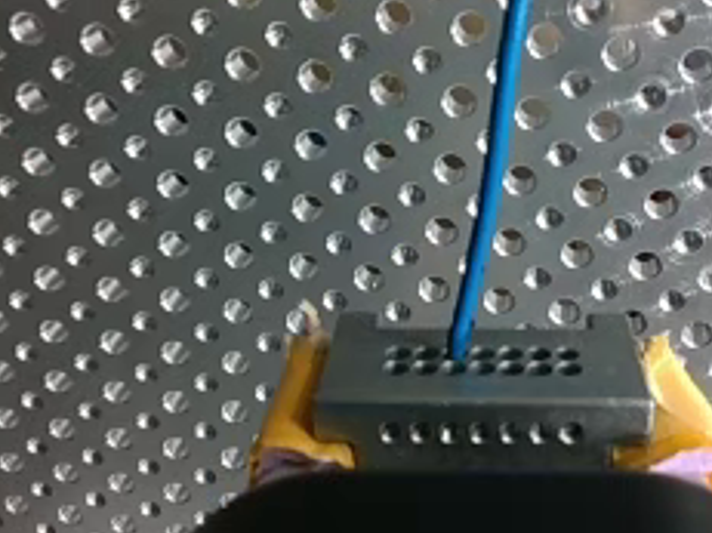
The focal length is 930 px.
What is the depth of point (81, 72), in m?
0.26
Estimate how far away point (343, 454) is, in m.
0.12
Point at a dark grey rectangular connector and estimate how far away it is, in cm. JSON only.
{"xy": [531, 405], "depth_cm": 11.4}
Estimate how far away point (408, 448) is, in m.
0.12
